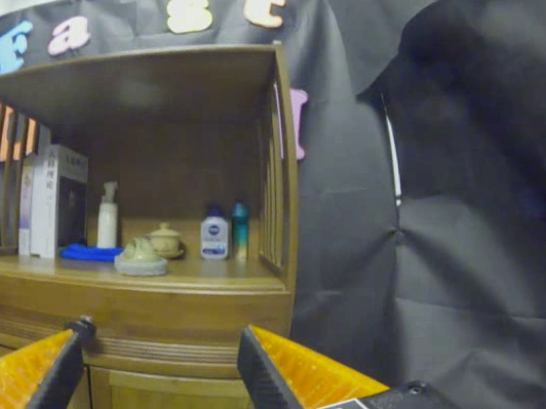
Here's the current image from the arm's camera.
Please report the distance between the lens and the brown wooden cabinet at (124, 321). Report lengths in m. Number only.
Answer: 0.384
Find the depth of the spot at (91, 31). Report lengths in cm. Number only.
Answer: 110.5
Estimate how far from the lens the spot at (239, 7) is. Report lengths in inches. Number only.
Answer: 45.7
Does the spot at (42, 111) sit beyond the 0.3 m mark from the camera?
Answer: yes
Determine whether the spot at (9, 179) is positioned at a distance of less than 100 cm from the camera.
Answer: yes
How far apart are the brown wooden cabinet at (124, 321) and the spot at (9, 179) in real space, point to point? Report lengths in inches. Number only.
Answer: 17.6
